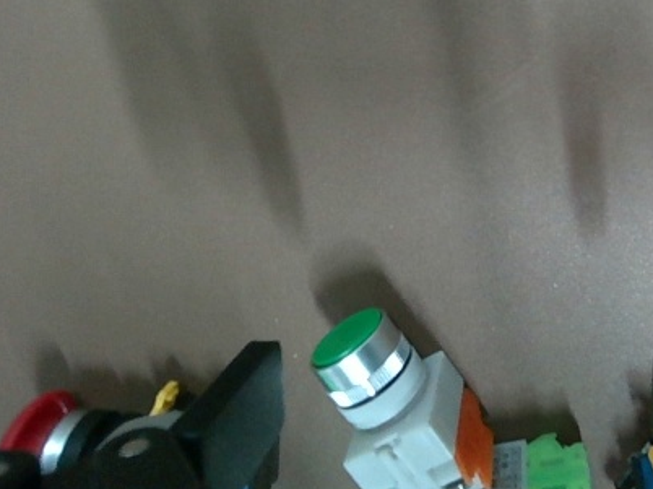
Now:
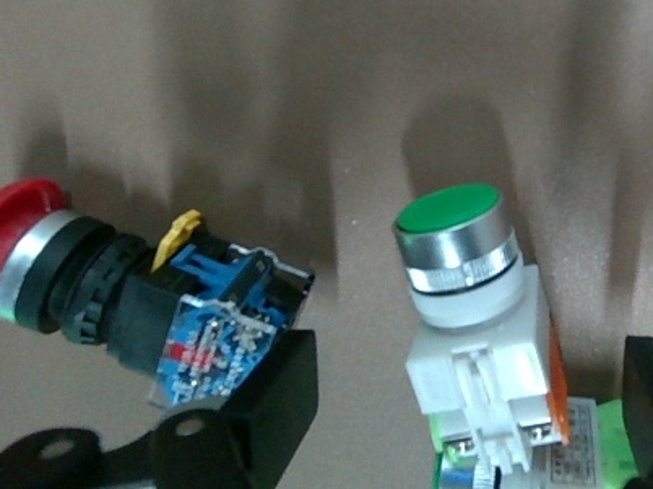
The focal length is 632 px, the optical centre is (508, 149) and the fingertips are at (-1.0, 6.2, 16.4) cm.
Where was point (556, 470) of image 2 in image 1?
out of view
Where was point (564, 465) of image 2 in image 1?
out of view
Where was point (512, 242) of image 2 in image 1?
[403, 345]
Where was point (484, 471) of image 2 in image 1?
out of view
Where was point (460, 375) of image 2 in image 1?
[386, 462]
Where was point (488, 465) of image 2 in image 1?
out of view
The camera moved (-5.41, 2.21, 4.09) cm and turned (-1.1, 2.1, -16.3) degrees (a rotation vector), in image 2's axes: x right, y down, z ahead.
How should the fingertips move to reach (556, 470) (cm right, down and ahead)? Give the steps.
Match in image 1: out of view, so can't triangulate
Depth by eye ≈ 15.1 cm
Right of the camera = (x - centre x) * depth / focal length = (556 - 508) * 15.1 / 632 = 1.1 cm
Down from the camera = (y - centre y) * depth / focal length = (470 - 149) * 15.1 / 632 = 7.7 cm
From the fingertips = (right, down, depth) - fingertips = (1.1, 7.7, 15.1) - (-1.0, 6.2, 16.4) = (2.1, 1.5, -1.3) cm
Is that point where the fingertips would close? maybe
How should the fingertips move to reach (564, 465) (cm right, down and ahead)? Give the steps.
Match in image 1: out of view, so can't triangulate
Depth by eye ≈ 15.2 cm
Right of the camera = (x - centre x) * depth / focal length = (564 - 508) * 15.2 / 632 = 1.3 cm
Down from the camera = (y - centre y) * depth / focal length = (465 - 149) * 15.2 / 632 = 7.6 cm
From the fingertips = (right, down, depth) - fingertips = (1.3, 7.6, 15.2) - (-1.0, 6.2, 16.4) = (2.3, 1.4, -1.2) cm
Is that point where the fingertips would close? maybe
